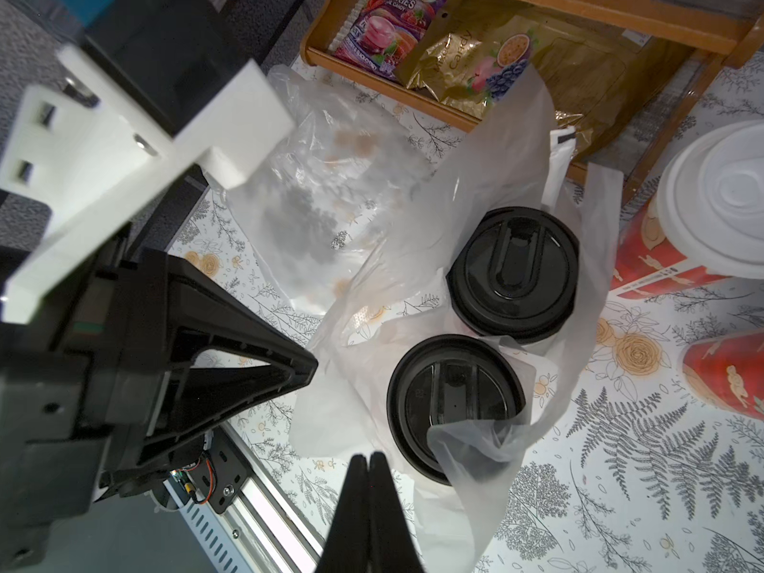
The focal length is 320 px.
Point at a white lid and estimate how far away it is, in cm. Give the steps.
Position in the image: (737, 197)
Edges: (737, 123), (737, 275)
Span in the image = 275 - 123 = 152 px
True span ~ 8.4 cm
Distance from the camera = focal length * true span / span in the image = 320 * 8.4 / 152 = 17.7 cm
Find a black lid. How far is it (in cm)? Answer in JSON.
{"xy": [510, 279], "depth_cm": 21.2}
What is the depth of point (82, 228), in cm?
8.8
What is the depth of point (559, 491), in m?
0.326
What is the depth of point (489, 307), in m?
0.214
